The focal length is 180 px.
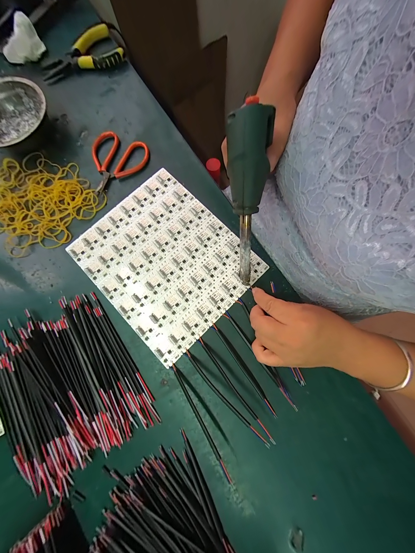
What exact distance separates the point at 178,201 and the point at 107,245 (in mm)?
131

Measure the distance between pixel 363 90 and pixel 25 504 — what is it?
0.555m

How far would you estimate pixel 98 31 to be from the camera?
30.4 cm

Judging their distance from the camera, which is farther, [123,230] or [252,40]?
[252,40]

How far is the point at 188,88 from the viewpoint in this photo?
0.653m

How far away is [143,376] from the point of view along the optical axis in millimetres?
242

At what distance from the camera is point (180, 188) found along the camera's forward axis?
293mm

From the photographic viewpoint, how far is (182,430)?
0.755 ft

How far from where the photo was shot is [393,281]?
0.154m

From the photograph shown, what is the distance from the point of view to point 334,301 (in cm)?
25.6

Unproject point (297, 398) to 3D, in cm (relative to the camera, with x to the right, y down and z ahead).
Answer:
(11.8, 16.0, 23.5)

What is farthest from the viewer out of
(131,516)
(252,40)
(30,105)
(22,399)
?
(252,40)

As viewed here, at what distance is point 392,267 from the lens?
0.485 ft

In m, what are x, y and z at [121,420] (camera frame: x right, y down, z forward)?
(-0.107, 0.181, 0.225)

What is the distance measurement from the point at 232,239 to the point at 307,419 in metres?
0.261

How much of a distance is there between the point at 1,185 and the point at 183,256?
32.4cm

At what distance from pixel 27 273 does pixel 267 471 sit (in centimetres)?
42.5

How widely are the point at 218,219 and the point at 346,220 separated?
166 mm

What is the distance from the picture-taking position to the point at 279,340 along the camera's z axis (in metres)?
0.198

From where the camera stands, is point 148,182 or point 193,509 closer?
point 193,509

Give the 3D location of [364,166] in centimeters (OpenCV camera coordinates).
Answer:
(13.0, -9.1, 14.9)

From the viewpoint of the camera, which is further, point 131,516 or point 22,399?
point 22,399

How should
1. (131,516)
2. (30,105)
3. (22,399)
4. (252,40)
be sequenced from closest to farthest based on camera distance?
1. (131,516)
2. (22,399)
3. (30,105)
4. (252,40)
